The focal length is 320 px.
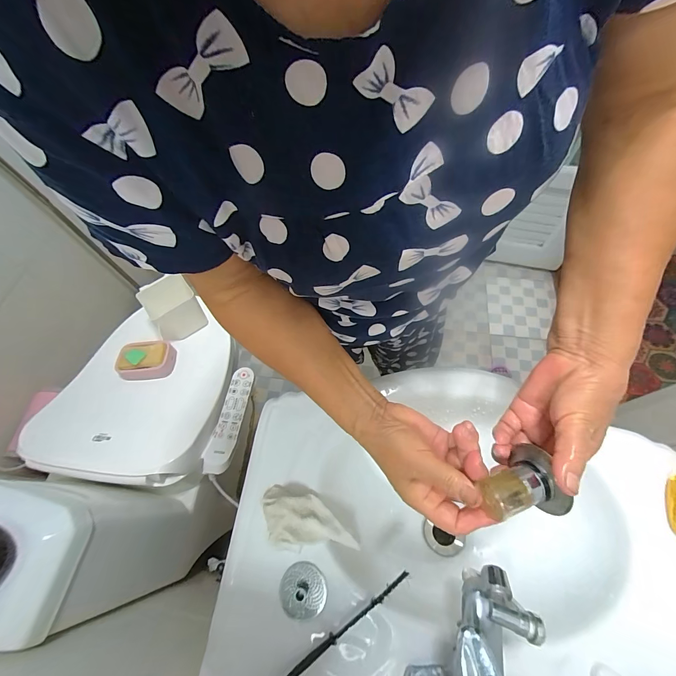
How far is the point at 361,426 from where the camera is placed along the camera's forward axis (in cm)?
30.5

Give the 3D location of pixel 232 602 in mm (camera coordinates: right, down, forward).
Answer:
(-128, 319, 378)

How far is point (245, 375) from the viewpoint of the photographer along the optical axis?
2.564 feet

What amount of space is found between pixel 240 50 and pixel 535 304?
58.60 inches

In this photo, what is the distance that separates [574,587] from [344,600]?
0.958 feet

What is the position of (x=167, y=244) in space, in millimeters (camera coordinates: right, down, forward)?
(-116, -63, 213)

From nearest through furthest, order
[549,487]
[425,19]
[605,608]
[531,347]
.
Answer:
[425,19]
[549,487]
[605,608]
[531,347]

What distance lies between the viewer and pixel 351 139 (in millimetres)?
192

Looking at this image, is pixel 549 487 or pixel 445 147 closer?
pixel 445 147

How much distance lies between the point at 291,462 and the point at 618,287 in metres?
0.407

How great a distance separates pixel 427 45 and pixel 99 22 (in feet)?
0.512

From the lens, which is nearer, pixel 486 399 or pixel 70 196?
pixel 70 196

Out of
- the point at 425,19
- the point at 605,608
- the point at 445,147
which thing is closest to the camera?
the point at 425,19

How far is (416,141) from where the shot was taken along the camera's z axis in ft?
0.651

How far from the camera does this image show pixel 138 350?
75.5 cm

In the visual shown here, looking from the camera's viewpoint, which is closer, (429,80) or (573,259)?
(429,80)

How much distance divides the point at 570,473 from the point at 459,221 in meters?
0.211

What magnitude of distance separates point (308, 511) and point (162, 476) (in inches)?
15.31

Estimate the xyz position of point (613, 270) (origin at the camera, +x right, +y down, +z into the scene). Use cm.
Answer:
(22.7, -5.5, 26.1)

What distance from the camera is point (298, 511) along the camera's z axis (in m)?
0.384

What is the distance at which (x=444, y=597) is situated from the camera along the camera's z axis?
0.417 m

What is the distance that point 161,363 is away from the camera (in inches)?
29.76

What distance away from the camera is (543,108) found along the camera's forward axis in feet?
0.621
